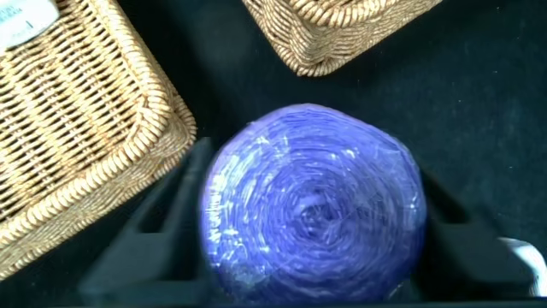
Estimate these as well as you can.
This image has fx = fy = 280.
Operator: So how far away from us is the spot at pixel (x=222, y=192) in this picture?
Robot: 3.0 inches
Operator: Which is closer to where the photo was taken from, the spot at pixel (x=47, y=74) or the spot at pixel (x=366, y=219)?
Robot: the spot at pixel (x=366, y=219)
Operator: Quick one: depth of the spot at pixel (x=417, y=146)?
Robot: 7.4 inches
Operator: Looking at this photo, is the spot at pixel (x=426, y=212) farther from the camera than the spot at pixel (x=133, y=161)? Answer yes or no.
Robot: no
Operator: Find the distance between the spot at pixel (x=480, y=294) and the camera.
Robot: 2.4 inches
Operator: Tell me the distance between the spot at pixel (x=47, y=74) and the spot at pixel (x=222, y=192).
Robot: 7.1 inches
